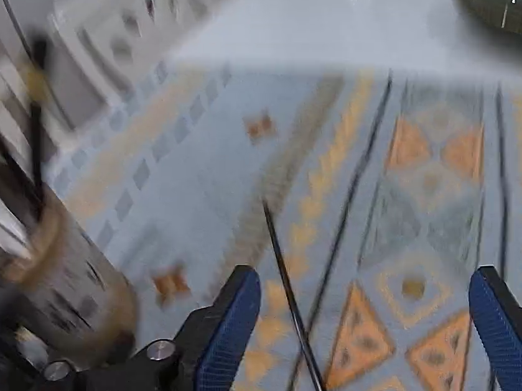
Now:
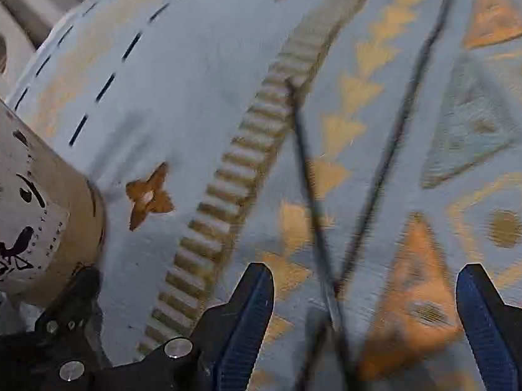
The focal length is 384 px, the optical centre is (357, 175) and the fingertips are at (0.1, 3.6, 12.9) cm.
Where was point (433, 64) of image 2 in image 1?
[362, 186]
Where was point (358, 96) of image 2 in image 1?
[312, 211]
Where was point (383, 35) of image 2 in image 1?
[328, 168]
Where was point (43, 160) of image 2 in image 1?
[96, 254]
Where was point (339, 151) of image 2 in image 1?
[301, 248]
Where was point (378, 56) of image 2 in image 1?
[325, 183]
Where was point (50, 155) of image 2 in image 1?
[98, 251]
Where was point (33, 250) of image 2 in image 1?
[93, 317]
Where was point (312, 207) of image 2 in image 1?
[287, 284]
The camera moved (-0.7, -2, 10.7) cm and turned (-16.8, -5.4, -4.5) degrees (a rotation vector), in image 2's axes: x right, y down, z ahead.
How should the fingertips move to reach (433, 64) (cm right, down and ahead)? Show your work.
In image 1: (362, 186)
Lens distortion: too large to triangulate
Depth by eye ≈ 21.6 cm
Right of the camera ≈ 4.4 cm
Down from the camera ≈ -6.5 cm
From the fingertips = (right, down, depth) − fingertips = (4.4, -6.5, 21.6) − (0.1, 3.6, 12.9) = (4.3, -10.1, 8.7) cm
Between the fingers? no
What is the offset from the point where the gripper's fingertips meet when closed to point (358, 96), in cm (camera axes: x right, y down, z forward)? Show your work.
In image 1: (312, 211)
Lens distortion: small
With the camera's turn undone = (312, 211) rotated by (16.8, 5.4, 4.5) degrees = (350, 95)
Shift in x = 350 − 358 = -8 px, too small to triangulate
Depth by eye ≈ 21.3 cm
Right of the camera = (x − centre x) × depth ÷ focal length = (358 − 357) × 21.3 ÷ 384 = 0.1 cm
Down from the camera = (y − centre y) × depth ÷ focal length = (96 − 175) × 21.3 ÷ 384 = -4.4 cm
From the fingertips = (right, down, depth) − fingertips = (0.1, -4.4, 21.3) − (0.1, 3.6, 12.9) = (0.0, -8.0, 8.4) cm
Between the fingers? no
